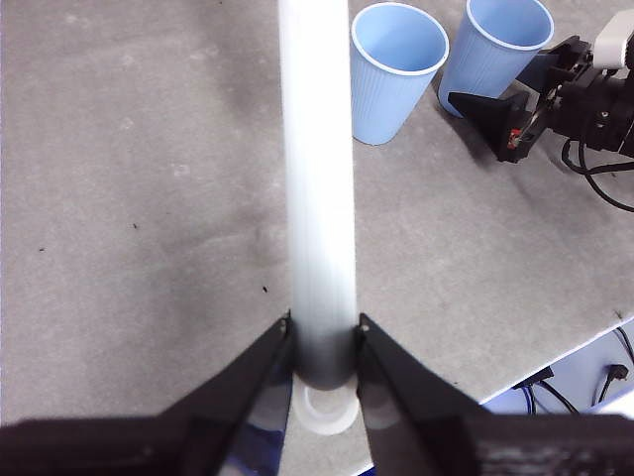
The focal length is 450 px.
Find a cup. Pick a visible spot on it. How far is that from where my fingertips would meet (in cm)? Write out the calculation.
Where the fingertips would meet: at (324, 329), depth ≈ 13.3 cm
Cup: at (498, 52), depth ≈ 38.4 cm
Ahead = object depth - fingertip depth = 38.4 - 13.3 = 25.1 cm
Right of the fingertips ≈ 14.8 cm
Down from the fingertips ≈ -18.5 cm
Total distance = sqrt(ahead^2 + right^2 + down^2) = sqrt(25.1^2 + 14.8^2 + (-18.5)^2) = 34.5 cm
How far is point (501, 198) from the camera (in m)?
0.440
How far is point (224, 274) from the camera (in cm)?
36.9
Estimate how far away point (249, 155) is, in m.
0.422
